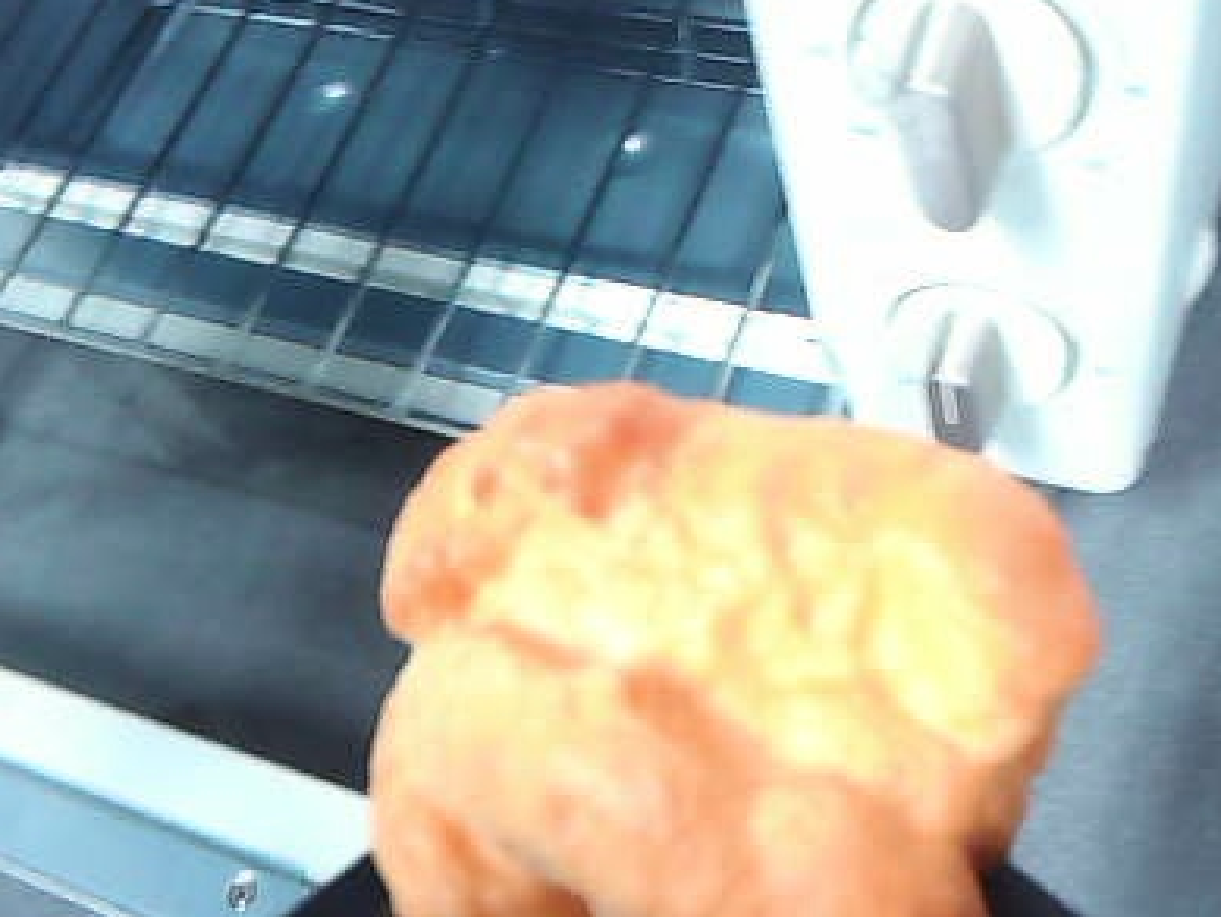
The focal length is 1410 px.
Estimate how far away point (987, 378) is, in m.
0.273
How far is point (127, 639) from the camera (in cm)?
39.0
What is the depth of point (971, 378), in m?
0.266
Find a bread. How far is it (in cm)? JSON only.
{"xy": [729, 739], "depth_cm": 8.7}
